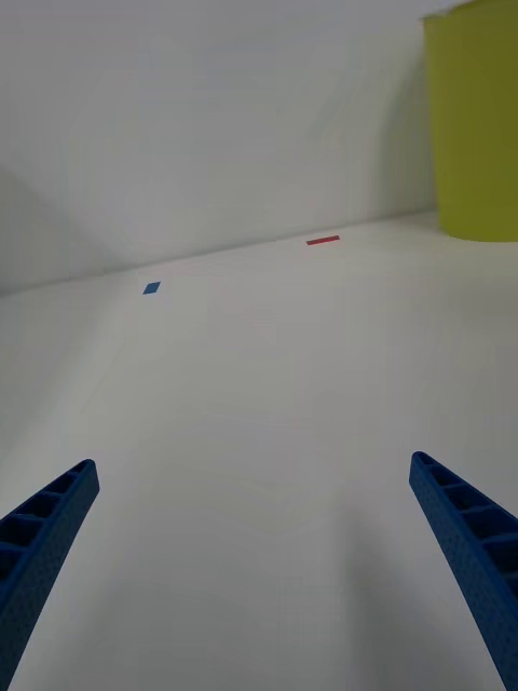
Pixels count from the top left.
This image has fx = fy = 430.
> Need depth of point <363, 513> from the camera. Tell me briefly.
Measured from the camera, point <363, 513> is 22.0 centimetres away.
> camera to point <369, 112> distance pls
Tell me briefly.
In camera coordinates, point <369, 112> has a depth of 54.3 centimetres.
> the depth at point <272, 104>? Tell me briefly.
Measured from the camera, point <272, 104> is 53.4 centimetres away.
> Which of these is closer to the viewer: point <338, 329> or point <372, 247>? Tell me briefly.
Of point <338, 329> and point <372, 247>, the lower depth value goes to point <338, 329>.
